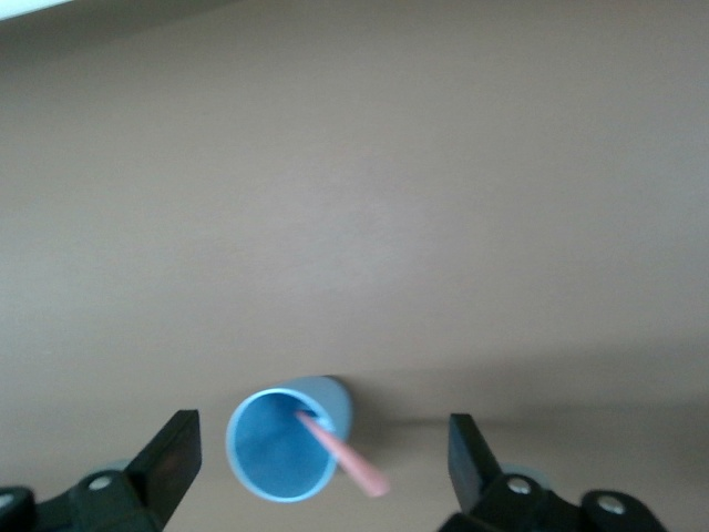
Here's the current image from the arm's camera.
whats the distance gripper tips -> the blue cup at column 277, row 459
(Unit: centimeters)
approx. 19.0 cm
